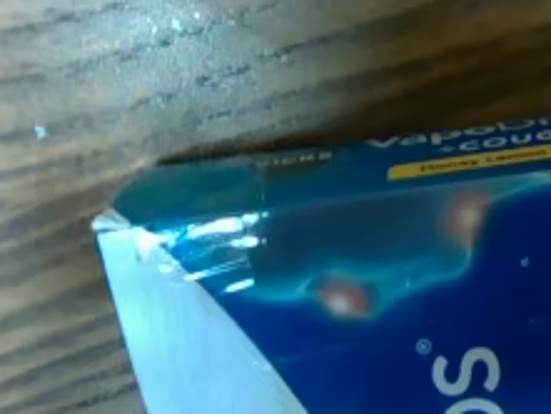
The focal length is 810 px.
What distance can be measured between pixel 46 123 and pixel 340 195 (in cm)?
4.9

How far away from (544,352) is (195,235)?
0.040 m

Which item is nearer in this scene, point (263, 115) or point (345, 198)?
point (345, 198)

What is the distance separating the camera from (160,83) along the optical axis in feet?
0.371

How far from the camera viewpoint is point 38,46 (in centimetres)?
11.3

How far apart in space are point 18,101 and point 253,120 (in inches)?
1.22

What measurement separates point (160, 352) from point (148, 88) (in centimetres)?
3.9

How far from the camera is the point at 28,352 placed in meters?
0.128

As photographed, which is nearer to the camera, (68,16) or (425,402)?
(425,402)

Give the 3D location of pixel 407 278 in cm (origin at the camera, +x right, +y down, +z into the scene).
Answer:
(1.4, 0.8, 8.6)

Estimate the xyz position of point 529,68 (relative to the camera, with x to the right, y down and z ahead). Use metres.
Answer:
(0.035, -0.019, 0.106)

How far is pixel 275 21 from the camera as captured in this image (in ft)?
0.356

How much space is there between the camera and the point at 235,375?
0.091 meters

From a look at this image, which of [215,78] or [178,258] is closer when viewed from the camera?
[178,258]

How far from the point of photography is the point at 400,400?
0.297 feet

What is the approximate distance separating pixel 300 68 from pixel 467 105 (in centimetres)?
2.3

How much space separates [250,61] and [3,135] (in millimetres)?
35

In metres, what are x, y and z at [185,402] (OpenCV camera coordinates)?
(-0.009, 0.022, 0.093)

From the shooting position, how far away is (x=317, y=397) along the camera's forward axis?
0.299ft

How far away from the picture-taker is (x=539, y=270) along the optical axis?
85mm

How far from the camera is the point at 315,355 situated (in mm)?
89
